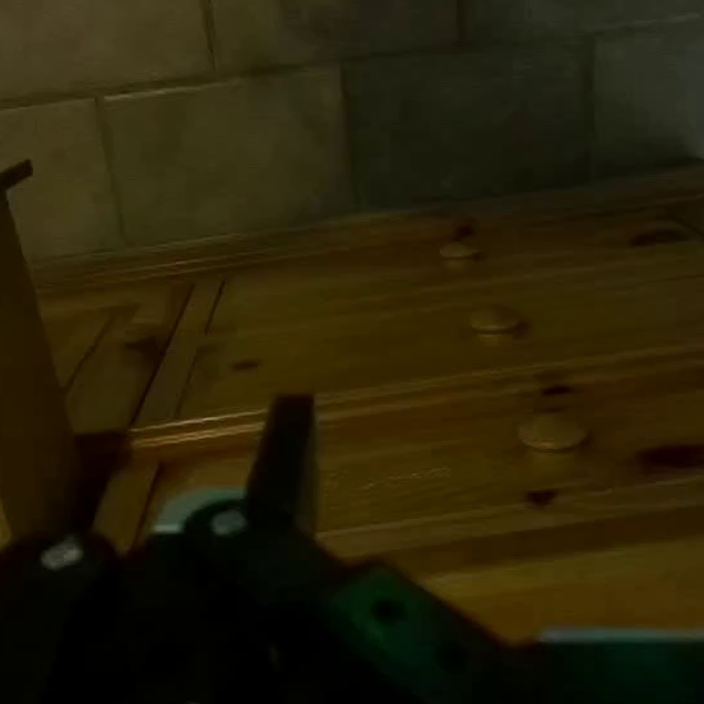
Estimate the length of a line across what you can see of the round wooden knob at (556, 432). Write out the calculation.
Actual size ≈ 4.5 cm
Edges: (518, 432), (587, 432)
Size in the image = 587 - 518 = 69 px
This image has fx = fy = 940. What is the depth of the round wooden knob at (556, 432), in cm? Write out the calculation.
Depth = focal length × actual size / size in the image = 940 × 4.5 / 69 = 61.3 cm
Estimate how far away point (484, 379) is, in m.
0.708
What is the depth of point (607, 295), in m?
0.863
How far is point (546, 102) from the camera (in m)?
1.204
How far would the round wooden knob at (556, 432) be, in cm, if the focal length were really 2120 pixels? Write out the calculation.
Depth = focal length × actual size / size in the image = 2120 × 4.5 / 69 = 138.3 cm
